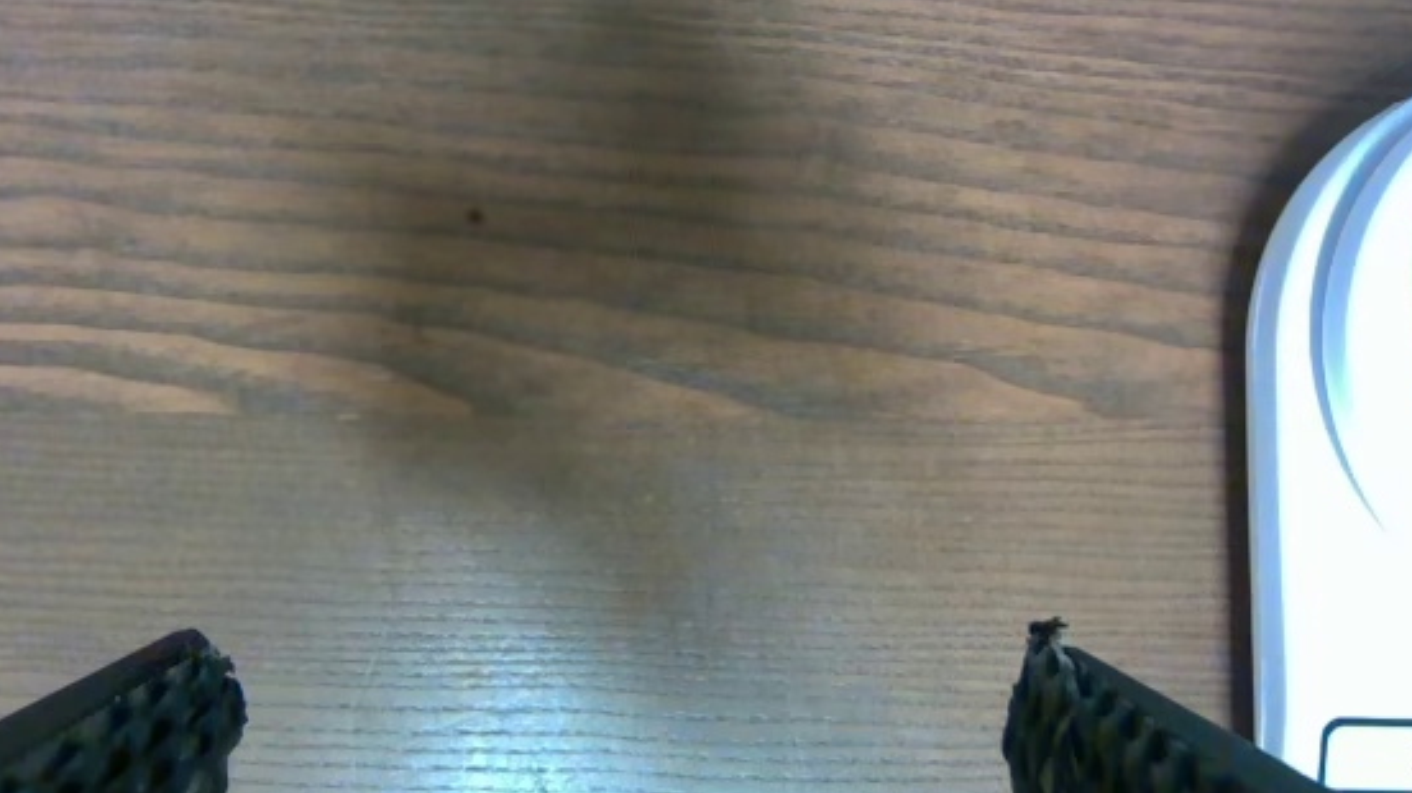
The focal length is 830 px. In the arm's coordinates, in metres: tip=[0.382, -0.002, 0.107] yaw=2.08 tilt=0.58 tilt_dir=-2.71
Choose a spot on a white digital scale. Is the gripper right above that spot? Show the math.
White digital scale: pixel (1346, 336)
Spot straight below the gripper: (602, 588)
Gap right in the image ≈ 0.173 m
Gap up in the image ≈ 0.062 m
Image right, in the arm's axes = (cos(yaw), sin(yaw)) = (cos(2.08), sin(2.08)) = (-0.487, 0.873)
Image up, in the arm's axes = (-sin(yaw), cos(yaw)) = (-0.873, -0.487)
Move = gap right × image right + gap up × image up = 0.173 × (-0.487, 0.873) + 0.062 × (-0.873, -0.487) = (-0.138, 0.121) m
Target = tip + move = (0.382, -0.002) + (-0.138, 0.121) = (0.244, 0.119) m
Length of the move = √((-0.138)² + 0.121²) = 0.184 m
Lined up (within 0.02 m)? 0.184 ≥ 0.02, so no
